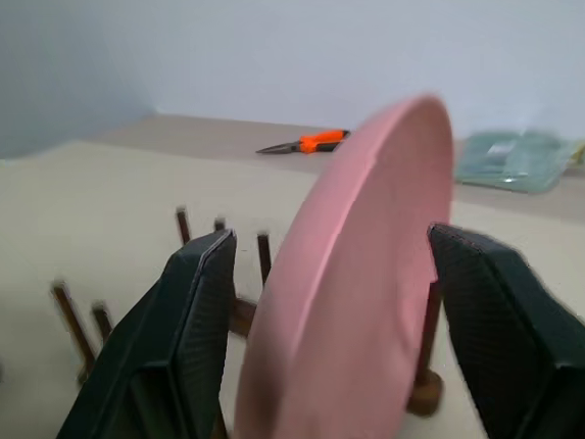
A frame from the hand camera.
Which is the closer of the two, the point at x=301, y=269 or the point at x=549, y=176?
Pretty sure it's the point at x=301, y=269.

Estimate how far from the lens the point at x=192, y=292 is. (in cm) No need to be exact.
Depth: 7 centimeters.

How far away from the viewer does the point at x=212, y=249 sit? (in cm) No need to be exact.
Looks like 8 centimeters.

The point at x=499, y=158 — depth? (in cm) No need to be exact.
Looks like 49 centimeters.

